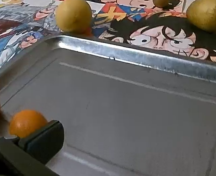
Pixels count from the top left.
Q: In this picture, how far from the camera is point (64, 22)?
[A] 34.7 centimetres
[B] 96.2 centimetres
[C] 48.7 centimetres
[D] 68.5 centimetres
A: [A] 34.7 centimetres
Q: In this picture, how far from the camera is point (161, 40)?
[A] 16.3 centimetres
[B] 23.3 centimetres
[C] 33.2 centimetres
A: [C] 33.2 centimetres
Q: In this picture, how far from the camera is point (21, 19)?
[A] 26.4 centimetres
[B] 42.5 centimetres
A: [B] 42.5 centimetres
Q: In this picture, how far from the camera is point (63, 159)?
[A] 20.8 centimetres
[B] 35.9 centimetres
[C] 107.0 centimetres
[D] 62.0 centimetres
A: [A] 20.8 centimetres
